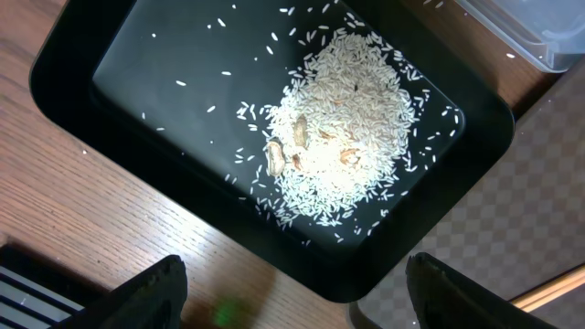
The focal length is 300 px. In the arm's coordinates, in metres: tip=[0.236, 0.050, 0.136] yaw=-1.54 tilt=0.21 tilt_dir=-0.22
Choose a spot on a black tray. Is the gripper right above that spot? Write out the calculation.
Black tray: at (94, 96)
Spot straight below the gripper: (284, 162)
Gap right in the image ~ -0.140 m
Gap up in the image ~ 0.050 m
Image right, in the arm's axes = (cos(yaw), sin(yaw)) = (cos(-1.54), sin(-1.54)) = (0.031, -1.000)
Image up, in the arm's axes = (-sin(yaw), cos(yaw)) = (1.000, 0.031)
Move = gap right * image right + gap up * image up = -0.140 * (0.031, -1.000) + 0.050 * (1.000, 0.031) = (0.046, 0.142) m
Goal = tip + move = (0.236, 0.050) + (0.046, 0.142) = (0.282, 0.192) m
Distance to move = sqrt(0.046**2 + 0.142**2) = 0.149 m
Lined up (within 0.02 m)? 0.149 >= 0.02, so no
